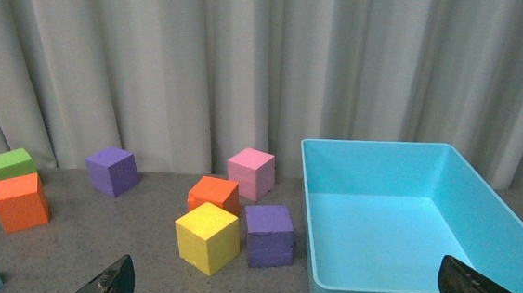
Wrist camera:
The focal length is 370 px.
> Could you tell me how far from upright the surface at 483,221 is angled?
2°.
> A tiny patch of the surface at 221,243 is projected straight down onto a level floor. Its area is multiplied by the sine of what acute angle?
1°.
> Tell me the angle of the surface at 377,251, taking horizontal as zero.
0°.
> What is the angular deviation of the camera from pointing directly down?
66°.
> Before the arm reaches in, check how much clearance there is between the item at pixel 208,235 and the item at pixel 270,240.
0.4 inches.
